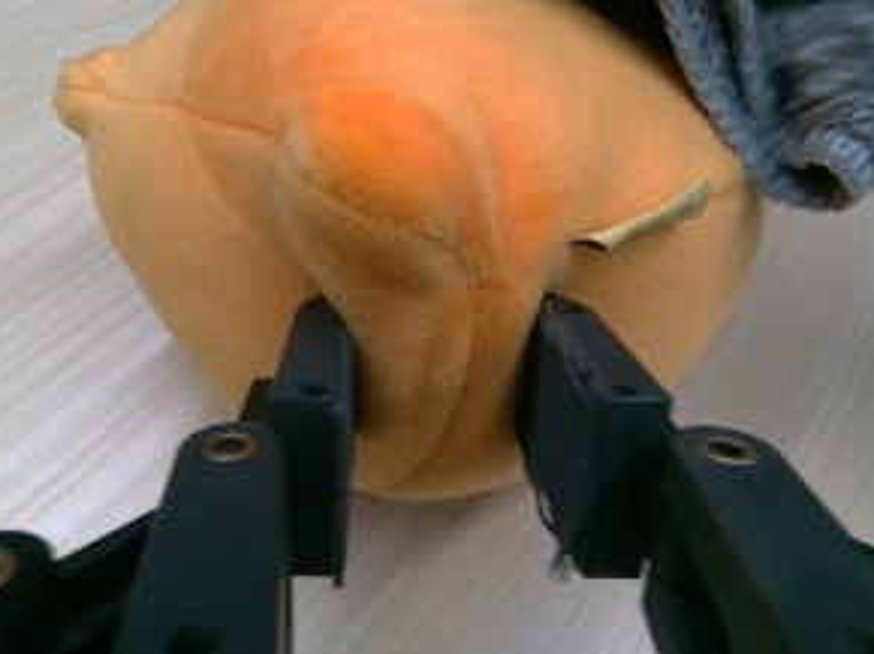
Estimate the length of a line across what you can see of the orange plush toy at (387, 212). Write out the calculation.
Real size ≈ 9.5 cm
Edge pixels: (185, 347), (636, 46)
Apparent size = √((636 − 185)² + (347 − 46)²) = 542 px
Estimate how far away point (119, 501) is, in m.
0.153
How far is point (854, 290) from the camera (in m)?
0.203
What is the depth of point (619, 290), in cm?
10.1
